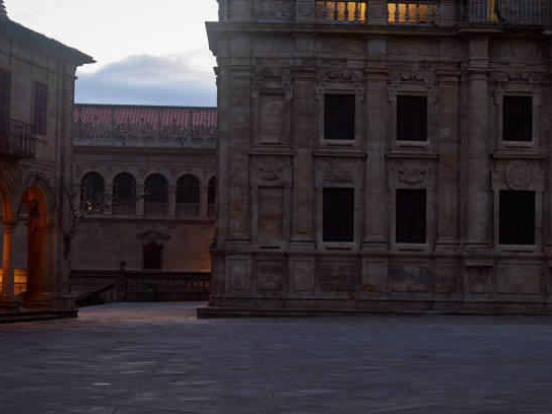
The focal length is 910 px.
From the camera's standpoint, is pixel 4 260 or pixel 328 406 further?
pixel 4 260

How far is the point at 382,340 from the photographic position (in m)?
21.7

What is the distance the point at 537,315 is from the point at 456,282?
3.22m

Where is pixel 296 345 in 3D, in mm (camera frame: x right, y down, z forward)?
(461, 3072, 20106)

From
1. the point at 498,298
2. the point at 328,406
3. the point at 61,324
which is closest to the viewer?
the point at 328,406

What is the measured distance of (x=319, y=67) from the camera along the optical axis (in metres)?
34.8

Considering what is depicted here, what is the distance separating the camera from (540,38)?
115ft

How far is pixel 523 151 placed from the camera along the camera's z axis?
3473cm

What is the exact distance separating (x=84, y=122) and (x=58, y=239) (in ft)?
103

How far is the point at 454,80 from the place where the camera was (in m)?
35.0

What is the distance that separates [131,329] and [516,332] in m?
10.8

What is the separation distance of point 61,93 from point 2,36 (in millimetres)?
3903

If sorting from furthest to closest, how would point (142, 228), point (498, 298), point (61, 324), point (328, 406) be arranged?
point (142, 228) > point (498, 298) > point (61, 324) > point (328, 406)

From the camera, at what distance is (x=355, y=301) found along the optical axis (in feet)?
112

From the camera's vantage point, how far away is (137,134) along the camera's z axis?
6140cm

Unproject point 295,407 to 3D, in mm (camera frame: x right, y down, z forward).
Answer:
(237, 2395, 10834)

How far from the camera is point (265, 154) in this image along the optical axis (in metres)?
34.5

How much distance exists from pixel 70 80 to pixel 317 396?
2448 cm

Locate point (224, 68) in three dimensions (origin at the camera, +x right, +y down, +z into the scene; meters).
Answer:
(-1.96, -5.29, 34.68)

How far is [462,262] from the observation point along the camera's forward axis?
112ft

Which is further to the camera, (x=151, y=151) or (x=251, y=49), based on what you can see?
(x=151, y=151)

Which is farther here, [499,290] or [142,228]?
[142,228]

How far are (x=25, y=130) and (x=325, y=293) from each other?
12.3 meters
